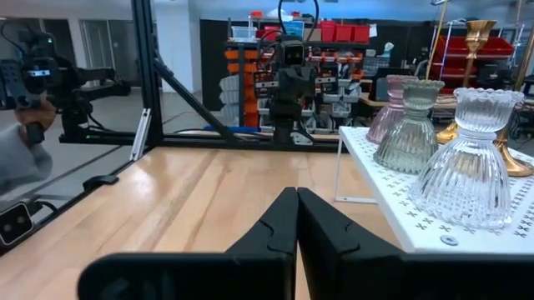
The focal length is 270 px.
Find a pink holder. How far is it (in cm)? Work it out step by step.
Position in the image: (379, 126)
Edges: (378, 143), (402, 75)
Size in the image = sqrt((402 - 378)^2 + (143 - 75)^2) = 72 px
Physical size ≈ 9.5 cm
Depth = focal length * physical size / size in the image = 270 * 9.5 / 72 = 35.6 cm
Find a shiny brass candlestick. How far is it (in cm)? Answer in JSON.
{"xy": [479, 27], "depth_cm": 33.6}
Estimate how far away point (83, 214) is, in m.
0.431
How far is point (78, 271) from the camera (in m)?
0.318
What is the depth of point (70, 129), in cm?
75.7
